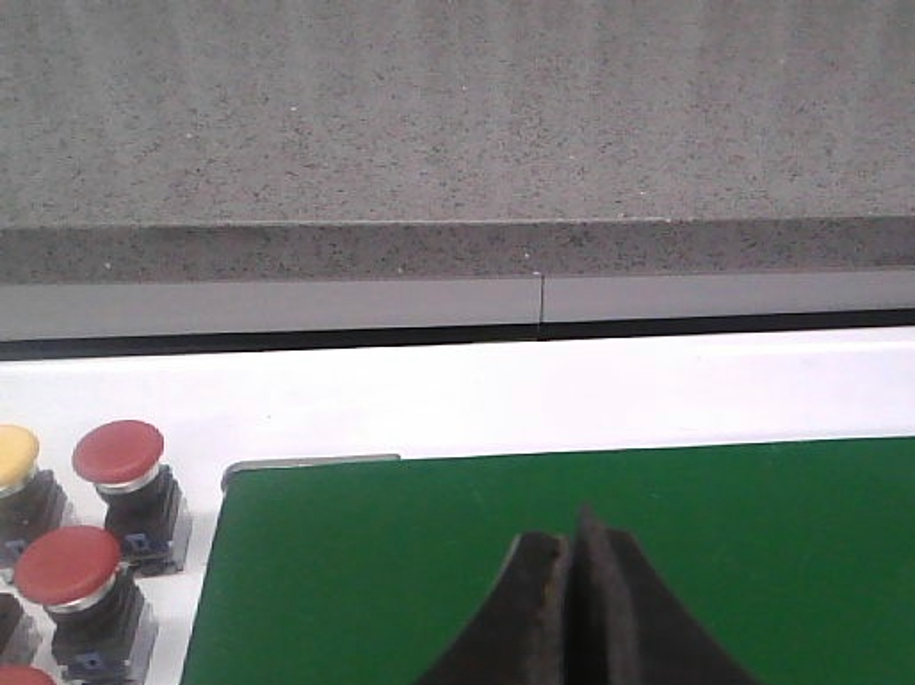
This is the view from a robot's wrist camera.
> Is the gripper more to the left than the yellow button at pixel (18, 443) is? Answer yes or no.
no
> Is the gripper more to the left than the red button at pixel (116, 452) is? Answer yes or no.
no
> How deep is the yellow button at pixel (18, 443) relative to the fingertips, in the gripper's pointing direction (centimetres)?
That'd be 27.3 cm.
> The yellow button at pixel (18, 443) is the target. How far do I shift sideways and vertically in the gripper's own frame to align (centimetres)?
The gripper should go 24.5 cm left and 9.1 cm down.
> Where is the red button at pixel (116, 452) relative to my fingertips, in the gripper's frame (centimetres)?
Using the gripper's own axes, the move from the fingertips to the red button at pixel (116, 452) is 20.1 cm left, 9.4 cm down and 26.9 cm forward.
